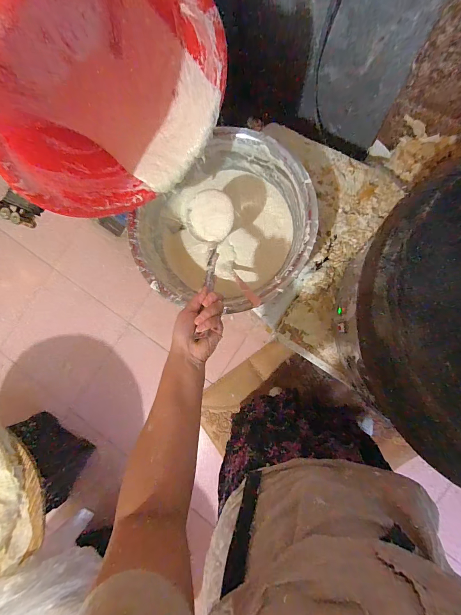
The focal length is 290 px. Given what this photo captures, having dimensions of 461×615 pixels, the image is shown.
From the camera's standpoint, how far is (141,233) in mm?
644

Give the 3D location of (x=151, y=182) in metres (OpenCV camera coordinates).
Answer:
(-0.156, -0.246, 0.580)

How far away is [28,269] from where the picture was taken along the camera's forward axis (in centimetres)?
154.0

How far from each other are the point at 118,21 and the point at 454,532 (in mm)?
1839

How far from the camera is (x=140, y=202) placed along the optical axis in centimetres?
56.8

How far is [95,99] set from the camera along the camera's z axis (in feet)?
2.009

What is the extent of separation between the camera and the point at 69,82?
0.574 metres

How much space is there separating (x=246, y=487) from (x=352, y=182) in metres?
0.712

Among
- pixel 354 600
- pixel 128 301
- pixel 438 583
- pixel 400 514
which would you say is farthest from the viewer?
pixel 128 301

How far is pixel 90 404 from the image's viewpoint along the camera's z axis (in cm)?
134.2

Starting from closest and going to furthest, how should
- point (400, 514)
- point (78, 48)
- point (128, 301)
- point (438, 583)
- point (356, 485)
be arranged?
point (438, 583) → point (400, 514) → point (356, 485) → point (78, 48) → point (128, 301)

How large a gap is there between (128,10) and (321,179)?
50.5cm

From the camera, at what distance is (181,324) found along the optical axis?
17.83 inches

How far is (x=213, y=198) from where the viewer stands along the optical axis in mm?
596

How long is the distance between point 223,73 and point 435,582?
67.6 cm

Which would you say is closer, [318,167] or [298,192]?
[298,192]

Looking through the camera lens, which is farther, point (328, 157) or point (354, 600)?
point (328, 157)

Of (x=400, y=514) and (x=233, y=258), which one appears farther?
(x=233, y=258)

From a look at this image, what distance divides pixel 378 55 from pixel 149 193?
22.38 inches

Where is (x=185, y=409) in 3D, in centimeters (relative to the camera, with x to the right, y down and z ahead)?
(-6.4, 14.4, 41.6)

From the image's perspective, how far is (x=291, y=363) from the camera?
3.783 feet

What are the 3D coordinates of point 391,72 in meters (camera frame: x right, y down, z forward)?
(0.348, -0.509, 0.637)

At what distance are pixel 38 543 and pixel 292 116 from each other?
143.1 centimetres
